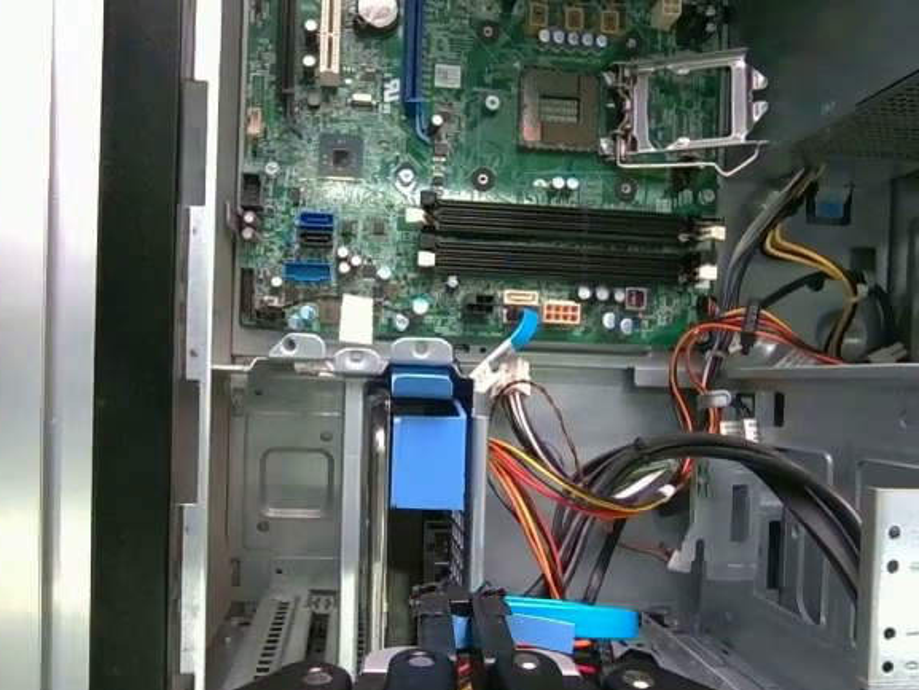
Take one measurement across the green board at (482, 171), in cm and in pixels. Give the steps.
Real size ≈ 23.7 cm
Opposite edges: (244, 171), (709, 171)
Size in the image = 709 − 244 = 465 px
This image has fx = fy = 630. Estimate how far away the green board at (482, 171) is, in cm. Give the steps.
Distance = focal length × real size / size in the image = 630 × 23.7 / 465 = 32.1 cm
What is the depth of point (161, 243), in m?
0.154
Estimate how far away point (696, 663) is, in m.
0.278
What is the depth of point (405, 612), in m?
0.181
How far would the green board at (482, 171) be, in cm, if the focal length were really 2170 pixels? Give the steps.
Distance = focal length × real size / size in the image = 2170 × 23.7 / 465 = 110.6 cm
